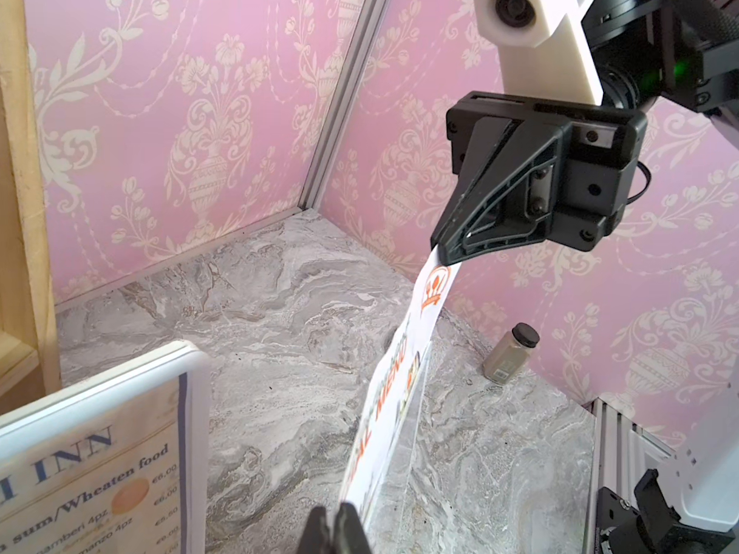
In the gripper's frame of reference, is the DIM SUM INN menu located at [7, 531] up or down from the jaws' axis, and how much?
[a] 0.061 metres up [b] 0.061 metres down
[b] 0.061 metres down
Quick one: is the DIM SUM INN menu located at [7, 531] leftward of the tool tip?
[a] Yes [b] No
[a] Yes
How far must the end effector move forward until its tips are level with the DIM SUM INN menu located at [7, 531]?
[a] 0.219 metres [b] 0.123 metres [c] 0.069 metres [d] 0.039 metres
[d] 0.039 metres
